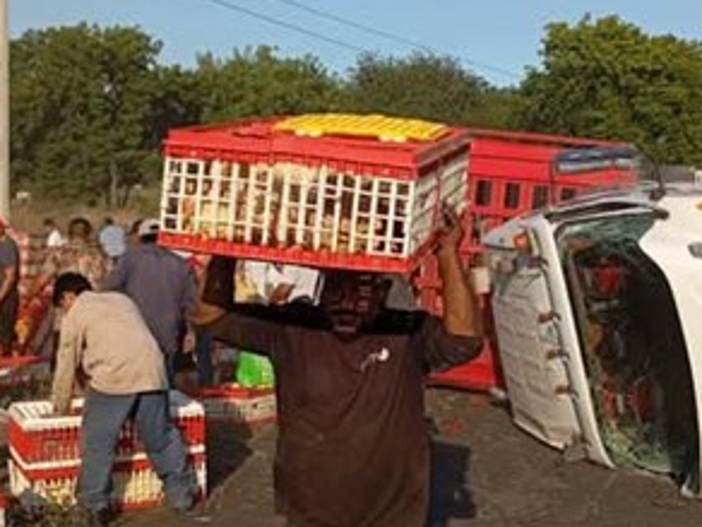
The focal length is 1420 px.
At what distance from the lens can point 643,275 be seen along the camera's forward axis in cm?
970

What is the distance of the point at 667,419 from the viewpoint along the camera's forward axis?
9666mm

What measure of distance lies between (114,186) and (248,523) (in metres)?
39.2

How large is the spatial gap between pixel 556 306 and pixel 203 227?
508 cm

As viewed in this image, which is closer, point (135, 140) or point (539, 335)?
point (539, 335)

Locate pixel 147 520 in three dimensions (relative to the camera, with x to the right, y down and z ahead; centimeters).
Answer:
(-123, 156, 868)

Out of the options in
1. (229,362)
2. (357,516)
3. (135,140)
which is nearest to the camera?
(357,516)

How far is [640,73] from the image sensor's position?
58443 millimetres

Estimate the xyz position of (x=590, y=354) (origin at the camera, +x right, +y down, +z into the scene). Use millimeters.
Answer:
(1649, 630, 9721)

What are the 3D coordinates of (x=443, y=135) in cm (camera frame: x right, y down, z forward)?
(33, -46, 510)

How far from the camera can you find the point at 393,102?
54.6m

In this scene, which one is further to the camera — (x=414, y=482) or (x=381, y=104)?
(x=381, y=104)

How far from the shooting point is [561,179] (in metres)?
15.0

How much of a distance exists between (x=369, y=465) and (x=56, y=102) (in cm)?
4453

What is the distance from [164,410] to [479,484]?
2.76 metres

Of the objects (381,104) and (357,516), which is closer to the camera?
(357,516)

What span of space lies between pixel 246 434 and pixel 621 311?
3488 millimetres

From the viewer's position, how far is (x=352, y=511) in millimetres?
4630

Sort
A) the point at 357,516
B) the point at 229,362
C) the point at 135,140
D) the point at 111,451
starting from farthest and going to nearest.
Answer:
the point at 135,140
the point at 229,362
the point at 111,451
the point at 357,516

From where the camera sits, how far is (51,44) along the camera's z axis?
154 ft

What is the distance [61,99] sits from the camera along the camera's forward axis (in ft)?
156

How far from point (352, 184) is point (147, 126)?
4645 centimetres

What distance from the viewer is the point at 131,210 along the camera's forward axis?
43348 millimetres
